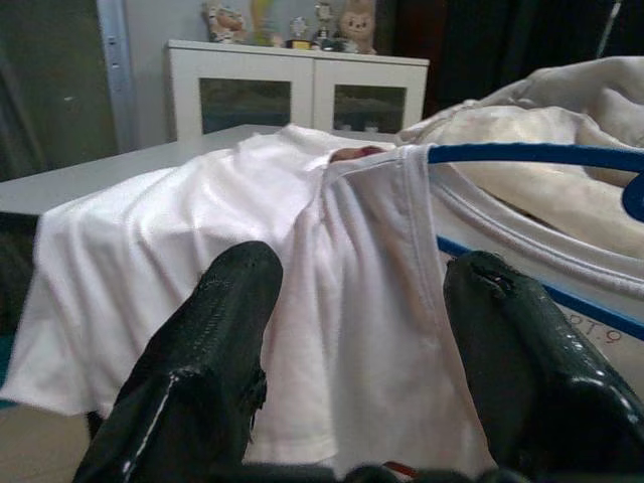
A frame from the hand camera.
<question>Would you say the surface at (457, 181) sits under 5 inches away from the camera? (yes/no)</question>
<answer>No.</answer>
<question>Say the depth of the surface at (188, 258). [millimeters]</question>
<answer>258</answer>
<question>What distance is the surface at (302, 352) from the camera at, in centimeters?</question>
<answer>25.0</answer>
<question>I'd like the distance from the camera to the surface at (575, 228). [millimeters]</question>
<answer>234</answer>
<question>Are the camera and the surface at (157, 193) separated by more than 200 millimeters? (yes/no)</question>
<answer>Yes.</answer>
